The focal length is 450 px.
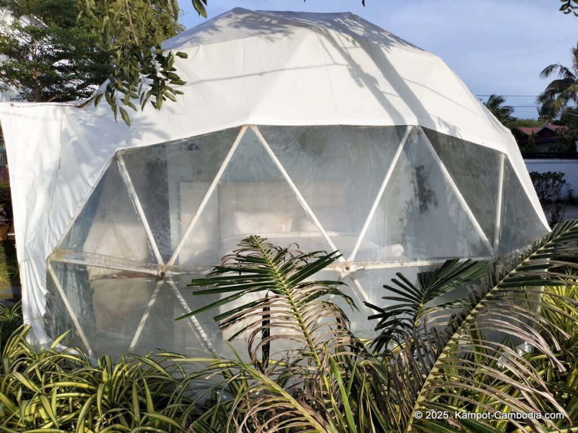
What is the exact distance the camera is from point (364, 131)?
4312 millimetres

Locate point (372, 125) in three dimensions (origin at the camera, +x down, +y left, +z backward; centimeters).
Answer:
(-87, -79, -425)

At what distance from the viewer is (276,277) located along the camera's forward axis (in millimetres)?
2574

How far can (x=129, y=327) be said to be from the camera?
4250 millimetres

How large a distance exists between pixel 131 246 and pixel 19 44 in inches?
497

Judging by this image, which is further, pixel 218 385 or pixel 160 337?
pixel 160 337

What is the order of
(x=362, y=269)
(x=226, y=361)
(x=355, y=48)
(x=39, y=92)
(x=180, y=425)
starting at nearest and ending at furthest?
(x=180, y=425) < (x=226, y=361) < (x=362, y=269) < (x=355, y=48) < (x=39, y=92)

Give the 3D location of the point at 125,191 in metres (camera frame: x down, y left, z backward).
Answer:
(-0.24, 1.59, -4.34)

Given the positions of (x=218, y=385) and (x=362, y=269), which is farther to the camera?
(x=362, y=269)

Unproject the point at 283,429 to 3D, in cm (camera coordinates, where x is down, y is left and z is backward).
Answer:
(121, 3, -252)

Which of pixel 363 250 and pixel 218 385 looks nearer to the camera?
pixel 218 385

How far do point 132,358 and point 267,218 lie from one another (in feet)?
5.96

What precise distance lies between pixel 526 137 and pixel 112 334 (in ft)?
124

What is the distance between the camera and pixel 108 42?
10.6 ft

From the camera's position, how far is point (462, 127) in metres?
4.72

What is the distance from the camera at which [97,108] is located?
5043 mm

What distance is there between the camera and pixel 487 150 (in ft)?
15.8

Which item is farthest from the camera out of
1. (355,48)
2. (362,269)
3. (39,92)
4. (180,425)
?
(39,92)

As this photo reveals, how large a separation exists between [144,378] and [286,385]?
109 cm

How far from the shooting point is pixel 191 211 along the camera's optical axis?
4.16 metres

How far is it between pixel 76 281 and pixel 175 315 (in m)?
1.21

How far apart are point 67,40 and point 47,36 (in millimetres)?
801

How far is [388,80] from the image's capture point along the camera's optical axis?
468cm
